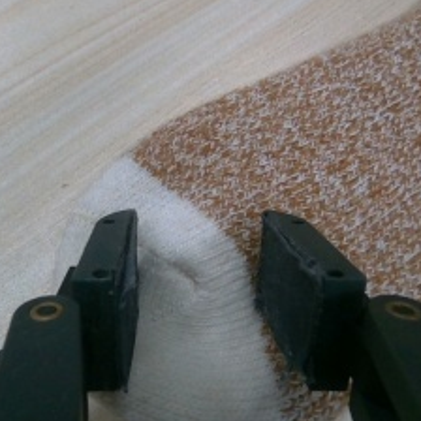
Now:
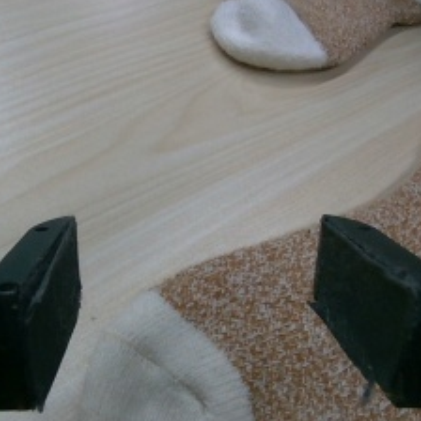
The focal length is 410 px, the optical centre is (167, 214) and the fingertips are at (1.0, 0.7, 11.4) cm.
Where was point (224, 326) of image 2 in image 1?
[215, 190]
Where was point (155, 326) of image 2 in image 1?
[131, 199]
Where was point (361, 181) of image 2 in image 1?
out of view
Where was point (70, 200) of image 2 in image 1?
[22, 43]
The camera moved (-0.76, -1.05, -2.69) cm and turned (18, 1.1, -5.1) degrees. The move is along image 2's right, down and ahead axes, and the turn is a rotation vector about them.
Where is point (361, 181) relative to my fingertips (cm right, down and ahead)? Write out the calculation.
Same point in image 1: out of view, so can't triangulate
Estimated depth ≈ 20.7 cm
Right of the camera = (x - centre x) · depth / focal length = (361 - 167) · 20.7 / 410 = 9.8 cm
Down from the camera = (y - centre y) · depth / focal length = (181 - 214) · 20.7 / 410 = -1.7 cm
From the fingertips = (right, down, depth) - fingertips = (9.8, -1.7, 20.7) - (1.0, 0.7, 11.4) = (8.8, -2.4, 9.3) cm
Is that point where the fingertips would close? no
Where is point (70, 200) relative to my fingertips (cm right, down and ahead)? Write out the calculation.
Same point in image 1: (22, 43)
Lens distortion: small
Corrected for the turn = (22, 43) rotated by (-18, -1.1, 5.1) degrees = (34, 169)
Shift in x = 34 - 70 = -36 px
Pixels from centre = 34 - 167 = -133 px
Depth = (focal length · move right - pixels from centre · move ahead) / shift = (410 · (-0.76) - (-133) · (-2.69)) / (-36) = (-311.6 - 357.77) / (-36) = -669.37 / (-36) = 18.6 cm
Right of the camera = (x - centre x) · depth / focal length = (70 - 167) · 18.6 / 410 = -4.4 cm
Down from the camera = (y - centre y) · depth / focal length = (200 - 214) · 18.6 / 410 = -0.6 cm
From the fingertips = (right, down, depth) - fingertips = (-4.4, -0.6, 18.6) - (1.0, 0.7, 11.4) = (-5.4, -1.3, 7.2) cm
Is that point where the fingertips would close? no
